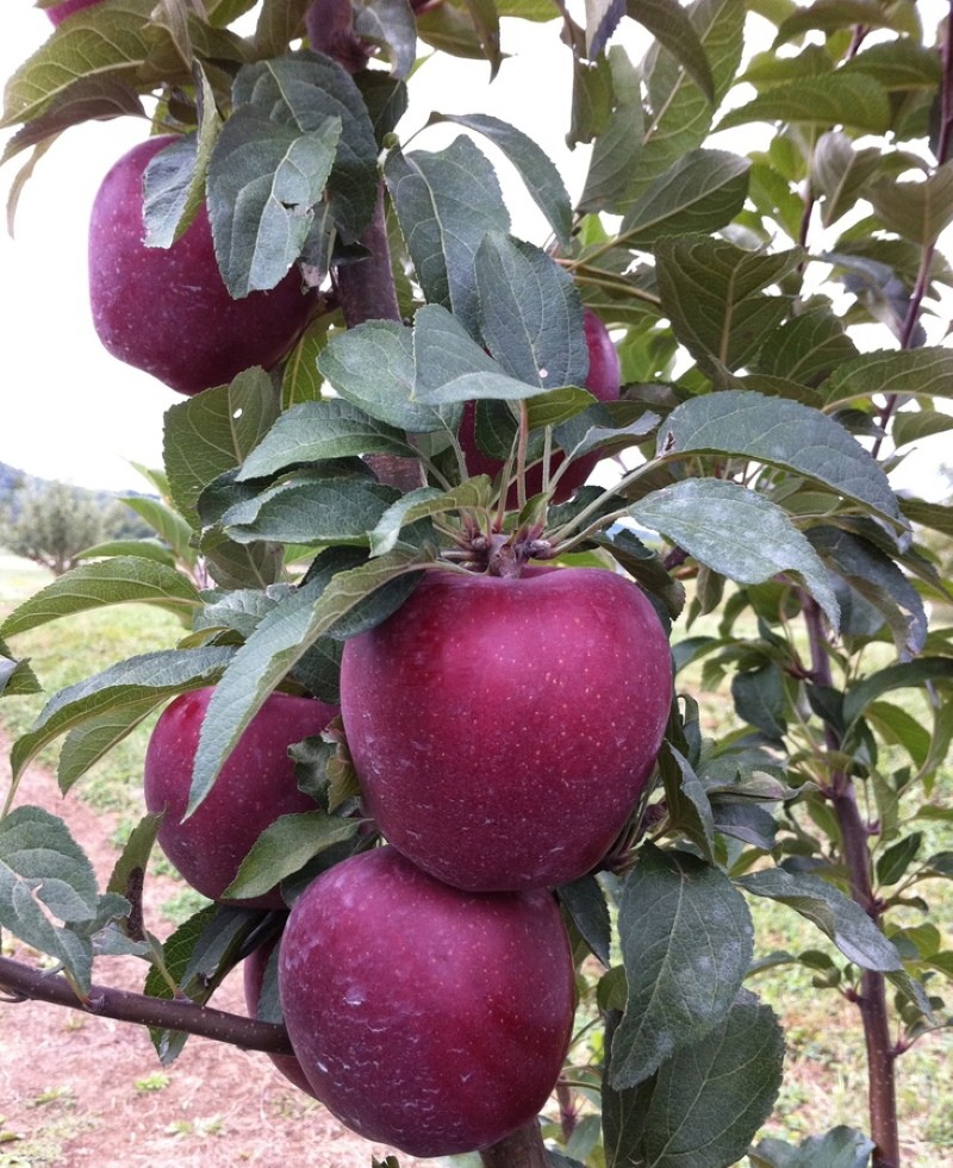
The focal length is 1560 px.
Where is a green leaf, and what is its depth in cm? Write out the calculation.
Location: (288, 648)
Endpoints: (188, 812), (396, 548)
Apparent span = sqrt((396 - 188)^2 + (812 - 548)^2) = 336 px
Real span ≈ 7.6 cm
Depth = focal length * real span / apparent span = 1560 * 7.6 / 336 = 35.3 cm
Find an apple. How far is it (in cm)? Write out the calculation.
Location: (508, 720)
Endpoints: (388, 839), (641, 592)
Apparent span = sqrt((641 - 388)^2 + (839 - 592)^2) = 354 px
Real span ≈ 8.9 cm
Depth = focal length * real span / apparent span = 1560 * 8.9 / 354 = 39.2 cm
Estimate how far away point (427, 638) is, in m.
0.390
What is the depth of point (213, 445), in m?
0.487
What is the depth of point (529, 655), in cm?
38.7
